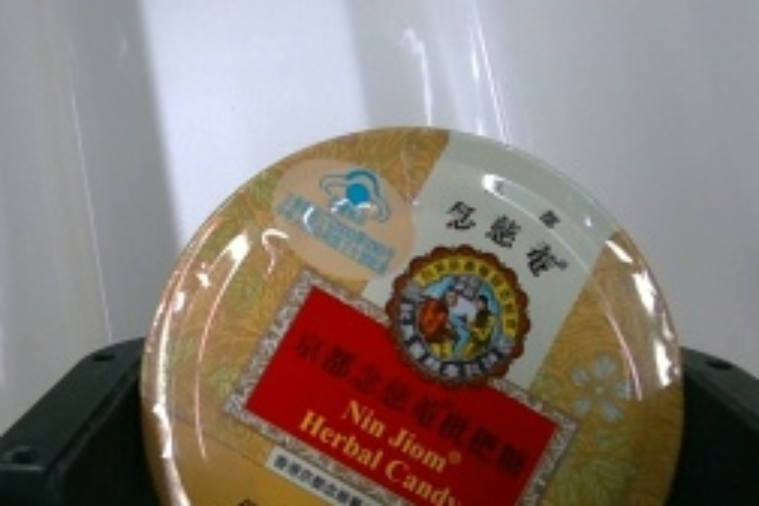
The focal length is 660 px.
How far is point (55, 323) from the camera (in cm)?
22.8
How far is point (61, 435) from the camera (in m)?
0.070
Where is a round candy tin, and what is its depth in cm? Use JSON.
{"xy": [411, 362], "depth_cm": 8.0}
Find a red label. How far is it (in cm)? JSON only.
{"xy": [447, 441], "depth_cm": 8.0}
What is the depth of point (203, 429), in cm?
8.0
